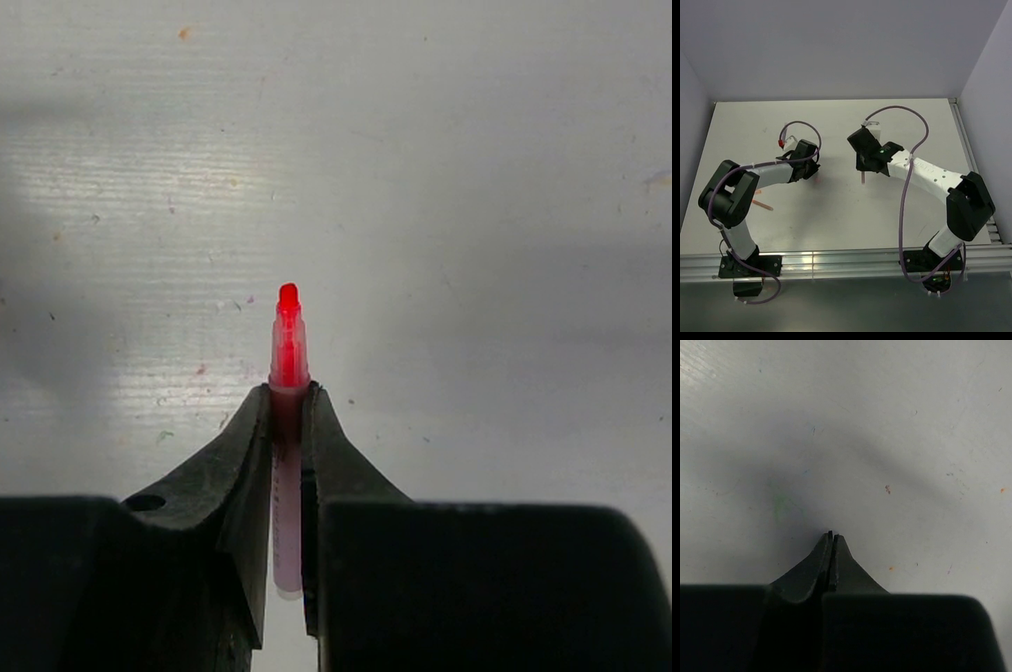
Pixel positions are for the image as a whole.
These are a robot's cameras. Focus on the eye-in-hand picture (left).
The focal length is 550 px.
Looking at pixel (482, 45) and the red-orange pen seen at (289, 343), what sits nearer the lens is the red-orange pen seen at (289, 343).
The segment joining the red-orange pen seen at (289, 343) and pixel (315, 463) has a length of 47 millimeters.
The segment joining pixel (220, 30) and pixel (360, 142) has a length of 77 millimeters.
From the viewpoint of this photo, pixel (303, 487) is 82 millimeters away.
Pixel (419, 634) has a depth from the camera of 30 millimeters.
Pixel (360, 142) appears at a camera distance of 241 millimeters.
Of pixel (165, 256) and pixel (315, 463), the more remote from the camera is pixel (165, 256).
